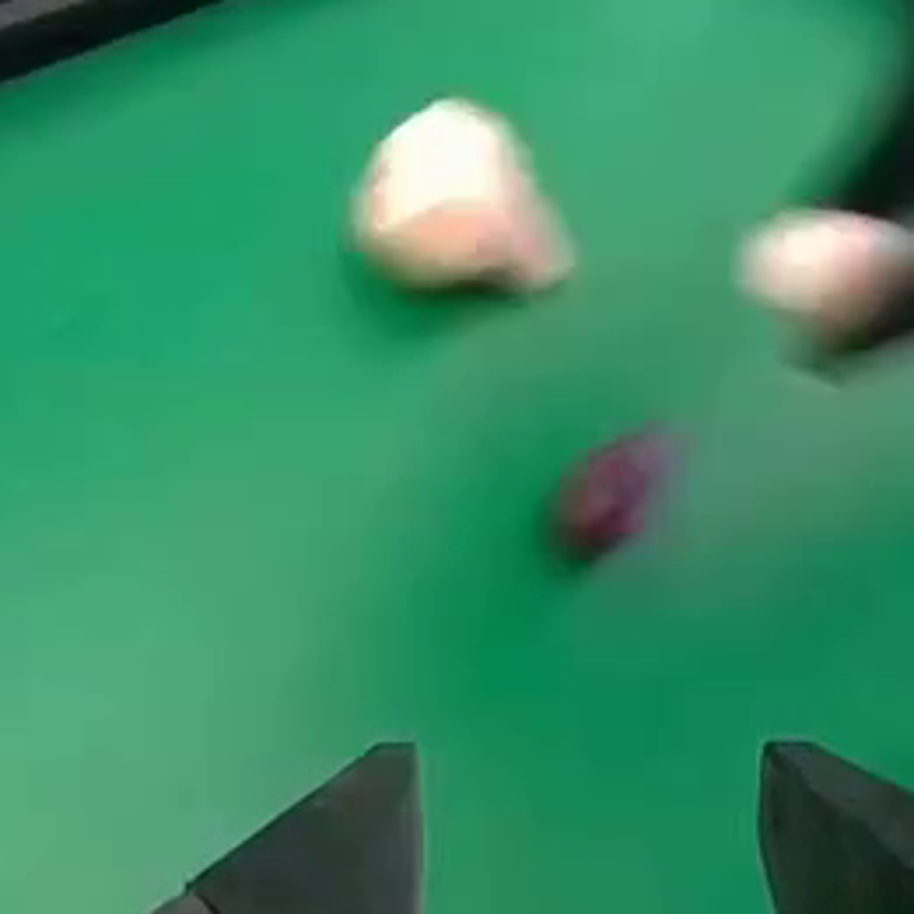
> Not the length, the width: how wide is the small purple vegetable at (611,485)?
24 mm.
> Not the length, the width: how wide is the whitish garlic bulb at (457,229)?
52 mm.
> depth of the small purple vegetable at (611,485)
307 mm.
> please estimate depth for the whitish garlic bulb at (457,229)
316 mm.
